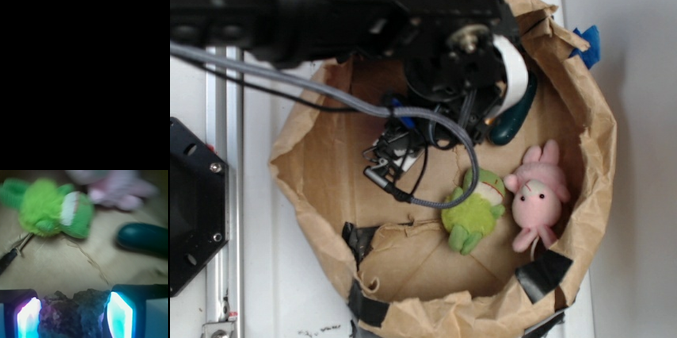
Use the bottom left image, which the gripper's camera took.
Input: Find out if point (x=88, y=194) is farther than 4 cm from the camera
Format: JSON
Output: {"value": true}
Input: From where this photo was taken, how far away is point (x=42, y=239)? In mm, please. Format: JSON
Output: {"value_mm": 119}
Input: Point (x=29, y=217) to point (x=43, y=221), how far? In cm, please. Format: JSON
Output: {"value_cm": 1.1}
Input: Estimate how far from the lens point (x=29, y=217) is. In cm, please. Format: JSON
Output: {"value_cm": 8.3}
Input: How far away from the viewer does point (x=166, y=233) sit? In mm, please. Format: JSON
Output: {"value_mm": 107}
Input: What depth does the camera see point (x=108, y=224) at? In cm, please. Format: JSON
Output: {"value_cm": 12.4}
